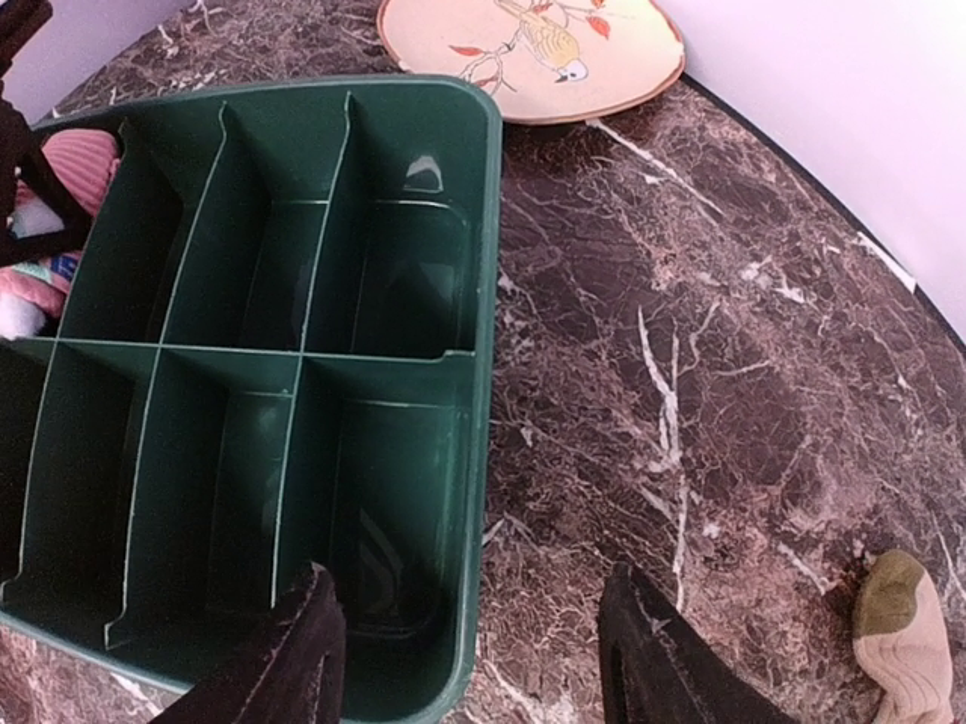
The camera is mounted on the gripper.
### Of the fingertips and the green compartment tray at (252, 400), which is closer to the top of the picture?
The green compartment tray at (252, 400)

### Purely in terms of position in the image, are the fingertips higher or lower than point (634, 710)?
Higher

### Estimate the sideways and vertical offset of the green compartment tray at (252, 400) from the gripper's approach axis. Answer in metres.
Left 0.104 m, down 0.029 m

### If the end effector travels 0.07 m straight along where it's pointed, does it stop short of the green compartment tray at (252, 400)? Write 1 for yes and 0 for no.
1

